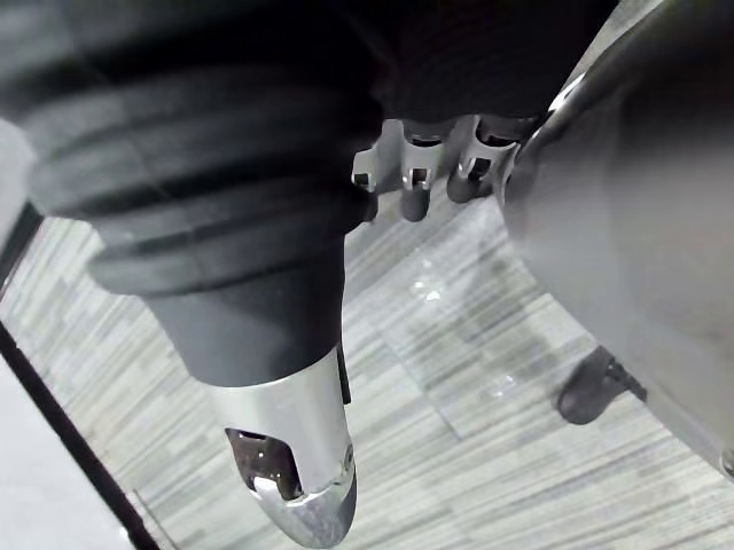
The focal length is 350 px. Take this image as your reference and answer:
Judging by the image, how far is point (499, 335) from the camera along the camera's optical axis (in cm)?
53.0

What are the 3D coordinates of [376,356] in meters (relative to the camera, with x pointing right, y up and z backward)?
(0.036, -0.120, -0.611)

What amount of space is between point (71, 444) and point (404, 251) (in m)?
1.045

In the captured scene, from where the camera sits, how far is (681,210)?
0.073 meters

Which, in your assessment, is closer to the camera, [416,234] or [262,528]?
[416,234]

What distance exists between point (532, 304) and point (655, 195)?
0.470 m

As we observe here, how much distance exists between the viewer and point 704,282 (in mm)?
74

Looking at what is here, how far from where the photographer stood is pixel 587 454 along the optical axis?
1.691ft

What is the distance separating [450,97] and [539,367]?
54.1 centimetres

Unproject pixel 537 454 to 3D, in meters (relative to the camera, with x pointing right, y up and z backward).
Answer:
(0.281, -0.257, -0.541)

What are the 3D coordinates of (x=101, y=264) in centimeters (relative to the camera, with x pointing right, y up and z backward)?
(-4.4, 0.4, -6.1)

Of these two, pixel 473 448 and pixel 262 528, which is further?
pixel 262 528

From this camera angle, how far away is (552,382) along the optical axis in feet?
1.695

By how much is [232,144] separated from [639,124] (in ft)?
0.297

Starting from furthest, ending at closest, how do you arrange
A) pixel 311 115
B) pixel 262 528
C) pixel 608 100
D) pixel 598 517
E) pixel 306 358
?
pixel 262 528, pixel 598 517, pixel 608 100, pixel 306 358, pixel 311 115

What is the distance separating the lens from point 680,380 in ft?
0.378

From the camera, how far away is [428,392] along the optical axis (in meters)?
0.587

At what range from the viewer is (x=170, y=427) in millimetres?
841

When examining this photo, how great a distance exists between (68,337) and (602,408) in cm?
120.1

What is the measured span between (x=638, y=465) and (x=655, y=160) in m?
0.606

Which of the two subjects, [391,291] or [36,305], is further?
[36,305]

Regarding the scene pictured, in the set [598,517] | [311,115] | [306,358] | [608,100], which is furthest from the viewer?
[598,517]

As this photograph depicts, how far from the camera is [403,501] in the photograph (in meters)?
0.646
